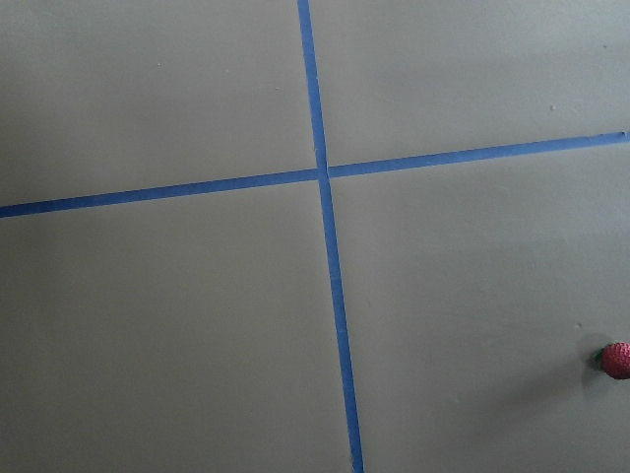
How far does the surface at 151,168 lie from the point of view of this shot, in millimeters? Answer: About 403 millimeters.
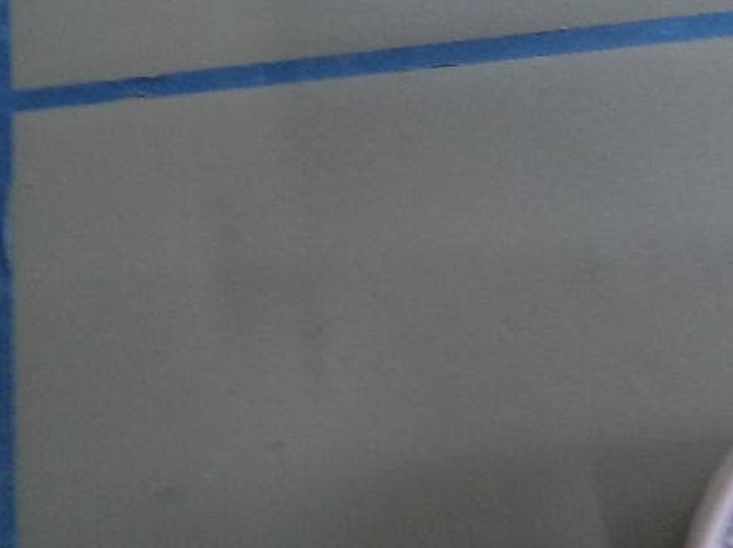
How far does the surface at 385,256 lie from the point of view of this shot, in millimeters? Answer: About 323 millimeters.
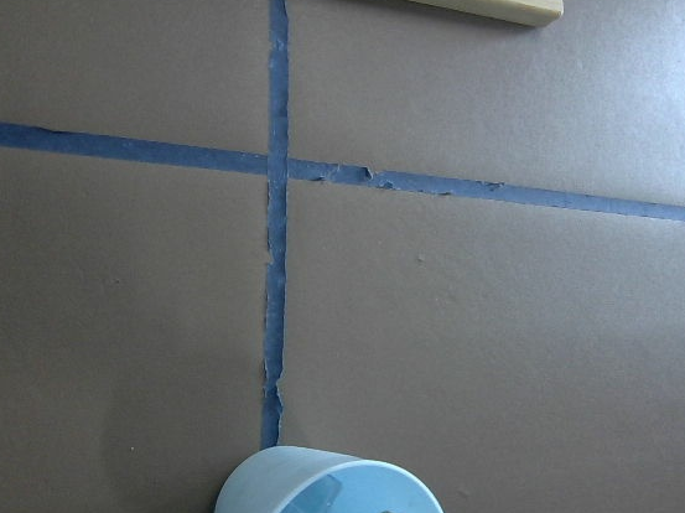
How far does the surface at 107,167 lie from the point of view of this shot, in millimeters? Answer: About 247 millimeters.
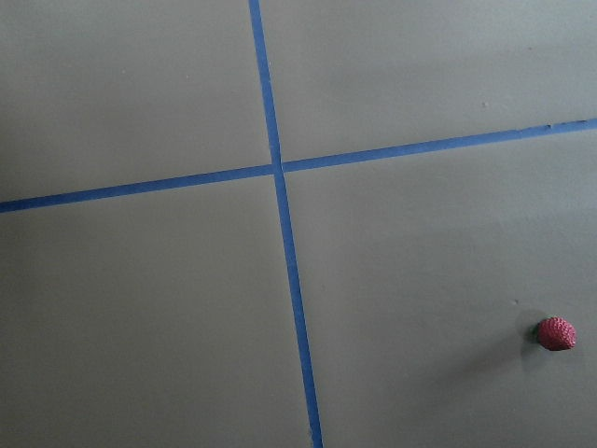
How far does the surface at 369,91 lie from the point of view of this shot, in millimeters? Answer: About 415 millimeters.
